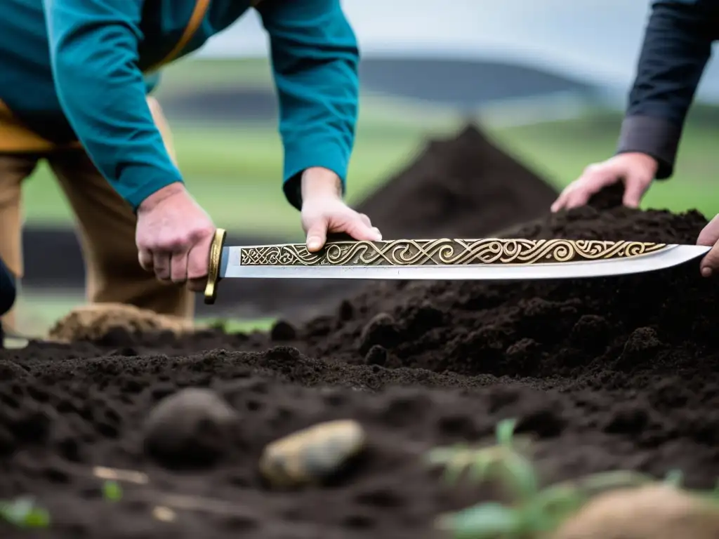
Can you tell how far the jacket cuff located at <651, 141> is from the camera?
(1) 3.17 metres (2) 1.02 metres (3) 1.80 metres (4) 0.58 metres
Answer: (3)
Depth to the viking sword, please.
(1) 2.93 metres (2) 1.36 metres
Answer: (2)
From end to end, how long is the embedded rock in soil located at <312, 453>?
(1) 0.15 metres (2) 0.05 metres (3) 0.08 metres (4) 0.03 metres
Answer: (3)
